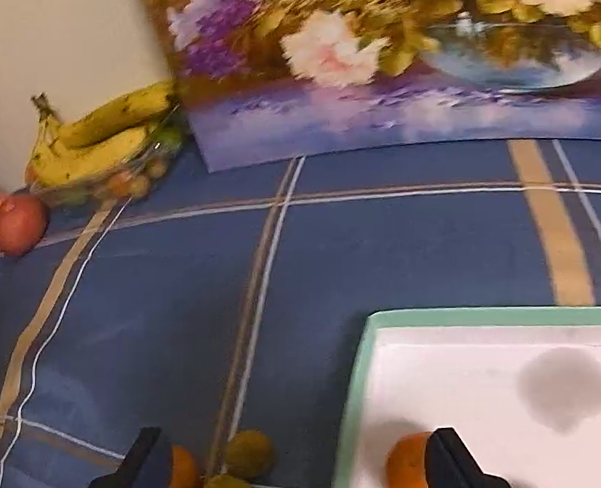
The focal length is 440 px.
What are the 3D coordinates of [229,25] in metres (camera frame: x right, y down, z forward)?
(-0.061, -0.196, 0.347)

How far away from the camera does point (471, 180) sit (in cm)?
32.0

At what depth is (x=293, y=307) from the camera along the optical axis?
28.0 centimetres

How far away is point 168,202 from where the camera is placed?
0.420 m

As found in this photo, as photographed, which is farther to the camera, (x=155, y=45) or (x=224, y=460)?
(x=155, y=45)

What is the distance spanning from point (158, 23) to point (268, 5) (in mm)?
106

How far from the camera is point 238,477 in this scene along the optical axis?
0.201 m

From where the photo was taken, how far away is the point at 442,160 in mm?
347

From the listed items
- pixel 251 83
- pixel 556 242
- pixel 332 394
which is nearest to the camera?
pixel 332 394

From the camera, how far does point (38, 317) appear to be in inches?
14.11

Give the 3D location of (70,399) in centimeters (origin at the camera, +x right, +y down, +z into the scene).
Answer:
(-17.6, 11.1, 28.0)

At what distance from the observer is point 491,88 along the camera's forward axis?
328 millimetres

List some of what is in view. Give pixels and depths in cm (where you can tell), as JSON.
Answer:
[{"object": "small round orange tangerine", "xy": [182, 474]}, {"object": "blue checked tablecloth", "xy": [155, 288], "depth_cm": 33.5}]

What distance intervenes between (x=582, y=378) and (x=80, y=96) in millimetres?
588

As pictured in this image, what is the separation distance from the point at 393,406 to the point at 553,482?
96 mm

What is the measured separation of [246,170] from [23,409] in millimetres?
300

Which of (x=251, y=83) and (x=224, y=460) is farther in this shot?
(x=251, y=83)

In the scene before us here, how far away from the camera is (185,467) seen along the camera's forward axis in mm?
202
